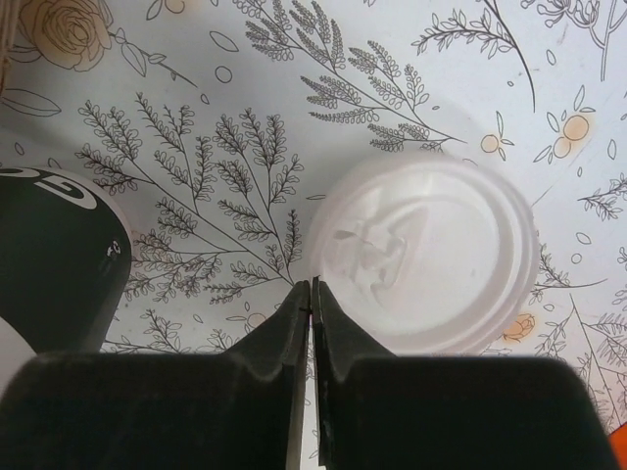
**Question:** Taking pixel (559, 374) as the reference, how far behind it is pixel (56, 15) in depth? A rough figure will do. Say it as you would aloud.
**Answer:** ten centimetres

**Question:** What depth does the camera see pixel (323, 241) at? A rough figure will do. Say it as you would aloud.
**Answer:** seventeen centimetres

**Question:** Where along the depth axis is pixel (206, 291), counting from the camera? A rough figure will do. Say it as you would aloud.
**Answer:** eighteen centimetres

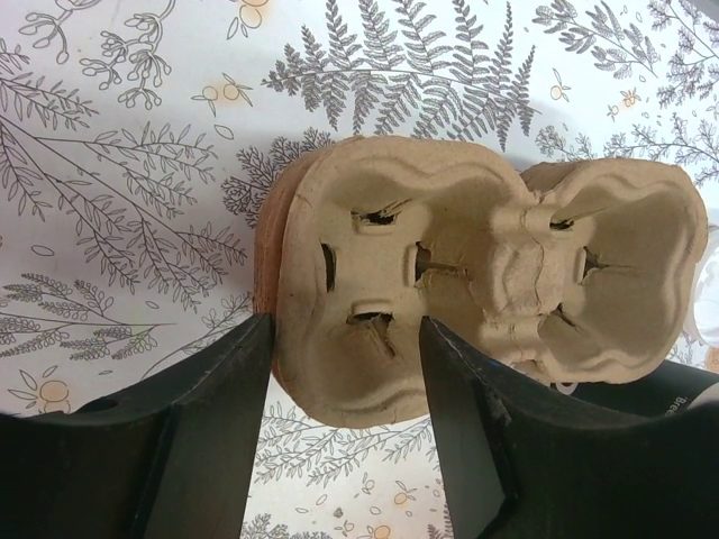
**Question:** What depth does the camera see pixel (99, 418) at? A rough figure will do. Say it as you would aloud.
**Answer:** six centimetres

**Question:** Where along the depth axis is pixel (226, 303), counting from the camera? A rough figure will do. Say it as you would aloud.
**Answer:** twenty-one centimetres

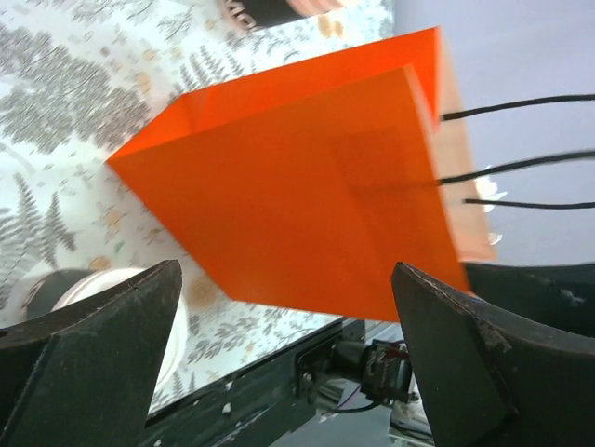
**Question:** What depth does the camera see pixel (440, 250) at? A rough figure will do. Say it as you would aloud.
**Answer:** twenty-three centimetres

**Question:** Where along the depth axis is pixel (120, 417), counting from the camera? A rough figure will do. Say it as you would aloud.
**Answer:** ten centimetres

